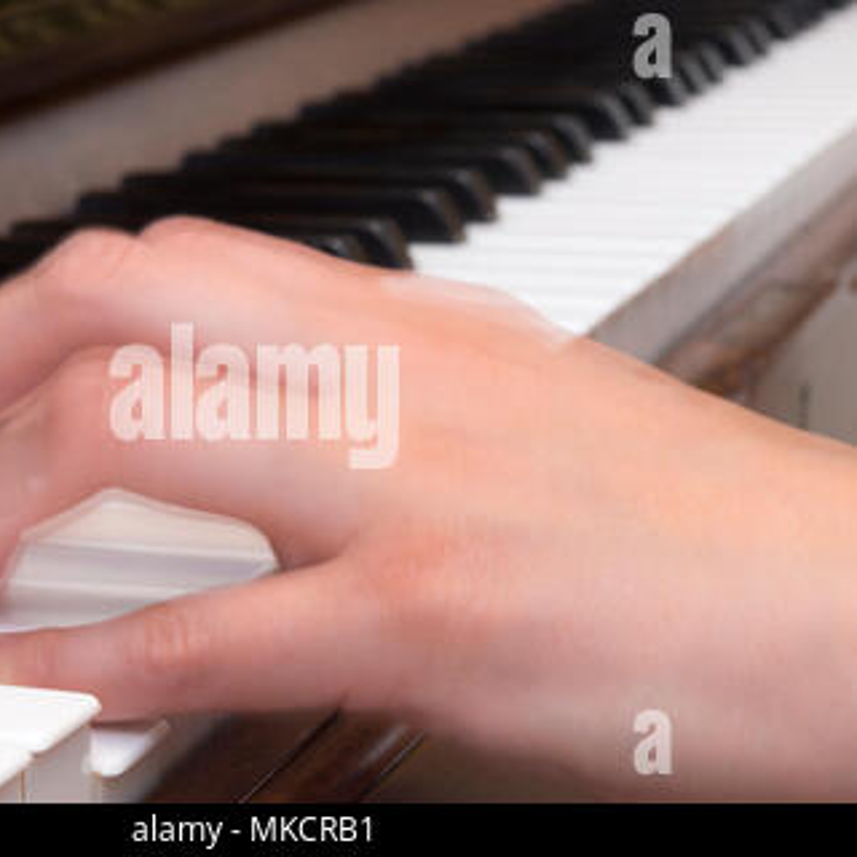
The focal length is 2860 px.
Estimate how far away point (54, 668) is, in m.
0.36
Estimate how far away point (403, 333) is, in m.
0.40
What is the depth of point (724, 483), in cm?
38.6
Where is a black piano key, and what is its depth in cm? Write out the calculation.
Position in the image: (285, 226)
Edges: (22, 220), (403, 237)
Size in the image = sqrt((403 - 22)**2 + (237 - 220)**2) = 381 px
Physical size ~ 7.7 cm
Depth = focal length * physical size / size in the image = 2860 * 7.7 / 381 = 57.8 cm
